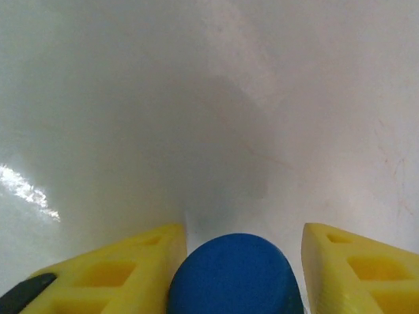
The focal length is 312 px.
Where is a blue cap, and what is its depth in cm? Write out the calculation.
Pixel: (234, 274)
Opposite edges: (176, 273), (292, 273)
Size in pixels = 292 - 176 = 116 px
True size ≈ 2.6 cm
Distance from the camera = focal length · true size / size in pixels = 312 · 2.6 / 116 = 7.0 cm
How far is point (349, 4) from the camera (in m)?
0.084
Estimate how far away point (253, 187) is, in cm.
9.6
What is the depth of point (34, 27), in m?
0.063
